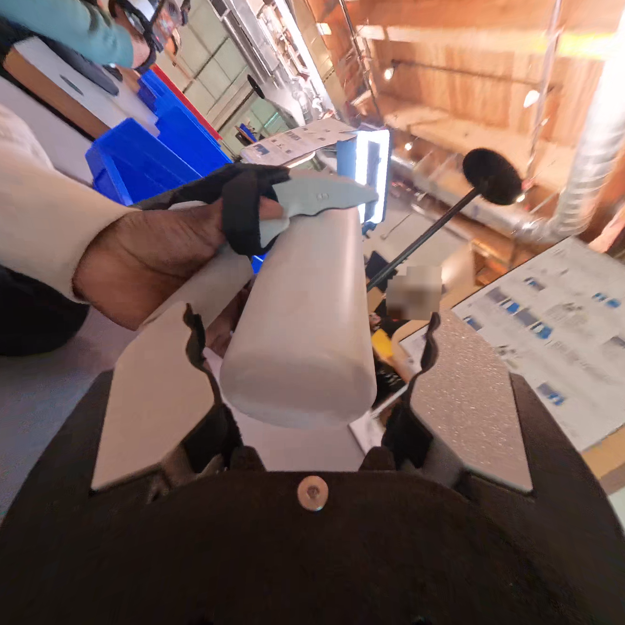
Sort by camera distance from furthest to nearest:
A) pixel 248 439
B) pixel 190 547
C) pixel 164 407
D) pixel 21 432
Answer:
pixel 248 439
pixel 21 432
pixel 164 407
pixel 190 547

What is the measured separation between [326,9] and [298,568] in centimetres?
602.2

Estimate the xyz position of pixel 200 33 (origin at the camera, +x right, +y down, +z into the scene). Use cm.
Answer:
(-210.1, -523.5, 491.2)

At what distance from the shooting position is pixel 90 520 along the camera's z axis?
0.049 metres

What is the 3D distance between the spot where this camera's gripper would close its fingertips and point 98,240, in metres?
0.125

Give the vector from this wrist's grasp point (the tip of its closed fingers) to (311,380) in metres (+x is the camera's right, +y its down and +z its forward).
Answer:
(0.001, 0.035, -0.041)

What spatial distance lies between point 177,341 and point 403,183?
554.5 cm

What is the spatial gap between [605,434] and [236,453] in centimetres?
56.5

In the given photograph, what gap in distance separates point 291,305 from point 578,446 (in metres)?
0.520

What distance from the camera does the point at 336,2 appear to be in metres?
3.846

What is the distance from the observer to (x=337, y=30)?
3.758 m

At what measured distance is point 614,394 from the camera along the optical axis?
399 millimetres

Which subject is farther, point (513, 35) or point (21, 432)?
point (513, 35)

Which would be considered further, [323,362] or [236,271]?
[236,271]

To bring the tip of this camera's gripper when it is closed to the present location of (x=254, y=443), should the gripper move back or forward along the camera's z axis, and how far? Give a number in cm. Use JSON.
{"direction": "forward", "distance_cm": 11.6}

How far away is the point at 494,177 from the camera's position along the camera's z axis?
4.949ft

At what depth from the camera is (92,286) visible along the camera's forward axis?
0.151 m

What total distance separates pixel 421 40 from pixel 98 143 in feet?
12.599

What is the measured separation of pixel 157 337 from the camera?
0.094m

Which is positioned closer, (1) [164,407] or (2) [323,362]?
(1) [164,407]

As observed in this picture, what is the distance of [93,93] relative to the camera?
0.522 meters

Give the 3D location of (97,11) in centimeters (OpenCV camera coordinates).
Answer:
(-44.5, -62.3, 54.3)

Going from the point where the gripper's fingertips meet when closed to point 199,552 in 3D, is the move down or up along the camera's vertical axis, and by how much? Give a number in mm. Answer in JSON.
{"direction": "down", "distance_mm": 47}

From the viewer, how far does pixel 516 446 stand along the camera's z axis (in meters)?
0.063

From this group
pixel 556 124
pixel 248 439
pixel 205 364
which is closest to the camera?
pixel 248 439

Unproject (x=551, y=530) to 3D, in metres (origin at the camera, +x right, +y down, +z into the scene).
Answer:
(0.045, 0.041, 0.049)

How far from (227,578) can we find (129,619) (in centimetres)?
1.3
